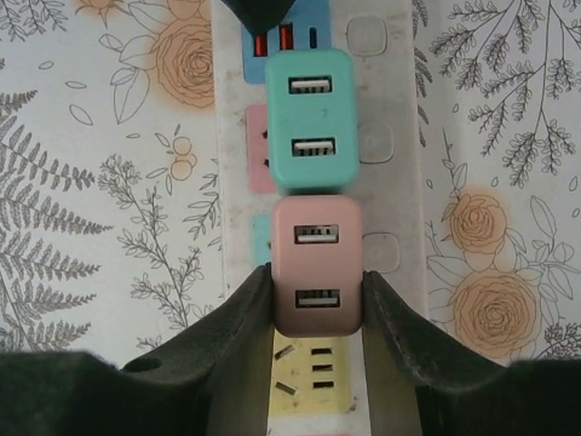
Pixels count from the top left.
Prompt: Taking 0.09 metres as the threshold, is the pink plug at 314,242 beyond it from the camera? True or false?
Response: true

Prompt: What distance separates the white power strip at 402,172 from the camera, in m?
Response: 0.180 metres

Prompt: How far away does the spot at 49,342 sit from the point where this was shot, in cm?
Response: 21.5 centimetres

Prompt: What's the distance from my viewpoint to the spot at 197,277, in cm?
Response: 21.3 centimetres

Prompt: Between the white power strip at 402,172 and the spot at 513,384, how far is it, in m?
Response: 0.153 metres

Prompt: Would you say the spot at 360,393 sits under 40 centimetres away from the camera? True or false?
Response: true

